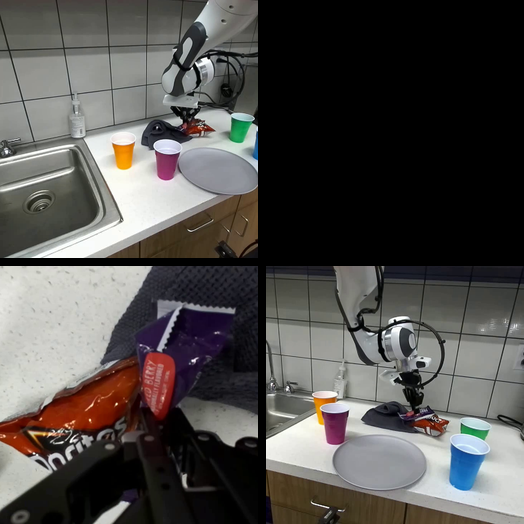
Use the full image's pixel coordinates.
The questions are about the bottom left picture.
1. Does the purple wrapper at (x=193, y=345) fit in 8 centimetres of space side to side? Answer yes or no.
Yes.
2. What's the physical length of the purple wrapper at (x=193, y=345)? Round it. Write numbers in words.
Five centimetres.
